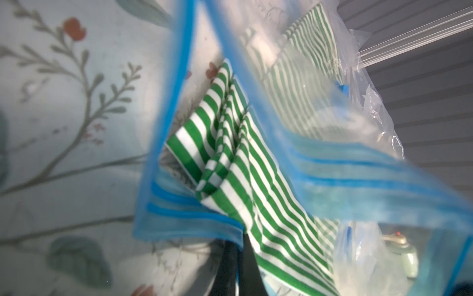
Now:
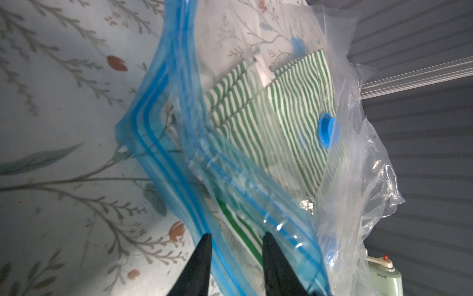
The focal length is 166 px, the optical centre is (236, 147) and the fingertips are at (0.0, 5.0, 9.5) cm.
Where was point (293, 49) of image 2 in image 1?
[285, 4]
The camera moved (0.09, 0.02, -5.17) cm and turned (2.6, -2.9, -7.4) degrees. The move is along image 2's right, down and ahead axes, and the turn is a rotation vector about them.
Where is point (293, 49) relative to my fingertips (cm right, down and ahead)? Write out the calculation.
In image 1: (285, 4)
Lens distortion: small
Corrected for the turn = (285, 4) rotated by (-2.6, 2.9, 7.4) degrees = (310, 22)
Parallax in y = 22 − 49 = -27 px
Pixels from centre = 22 − 147 = -125 px
Depth = (focal length × move down − pixels from centre × move ahead) ÷ parallax = (166 × 0.02 − (-125) × (-5.17)) ÷ (-27) = (3.32 − 646.25) ÷ (-27) = -642.93 ÷ (-27) = 23.8 cm
Right of the camera ≈ 8.1 cm
Down from the camera ≈ -13.1 cm
Offset = (right, down, depth) − fingertips = (8.1, -13.1, 23.8) − (0.0, 5.0, 9.5) = (8.1, -18.1, 14.3) cm
Between the fingers? no
